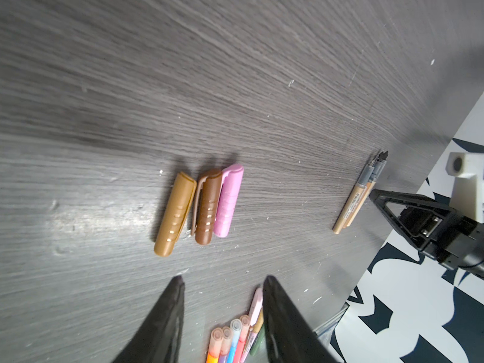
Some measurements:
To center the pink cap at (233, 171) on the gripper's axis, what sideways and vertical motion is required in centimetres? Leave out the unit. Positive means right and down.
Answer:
(1.0, -2.3)
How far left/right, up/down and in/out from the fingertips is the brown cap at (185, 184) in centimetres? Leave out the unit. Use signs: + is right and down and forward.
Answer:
(-2.1, -2.5, 4.9)
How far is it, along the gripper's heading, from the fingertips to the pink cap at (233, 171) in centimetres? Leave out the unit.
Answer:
7.1
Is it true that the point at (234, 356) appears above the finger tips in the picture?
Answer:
no
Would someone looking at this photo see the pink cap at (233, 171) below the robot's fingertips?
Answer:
no
